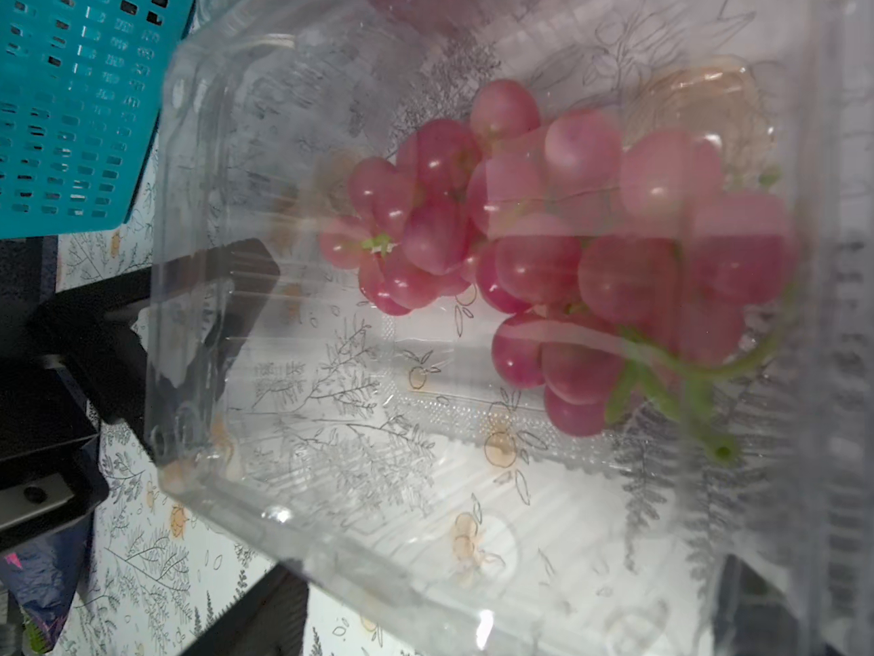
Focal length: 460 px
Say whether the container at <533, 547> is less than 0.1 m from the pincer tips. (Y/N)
Y
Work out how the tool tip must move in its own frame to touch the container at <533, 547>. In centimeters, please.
0.9 cm to the right, 3.4 cm down and 3.5 cm forward
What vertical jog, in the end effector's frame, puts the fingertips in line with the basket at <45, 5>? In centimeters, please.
12.1 cm up
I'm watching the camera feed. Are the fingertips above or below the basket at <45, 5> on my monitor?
below
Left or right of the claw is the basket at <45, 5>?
left
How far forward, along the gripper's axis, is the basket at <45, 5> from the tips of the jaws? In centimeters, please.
roughly 22.5 cm
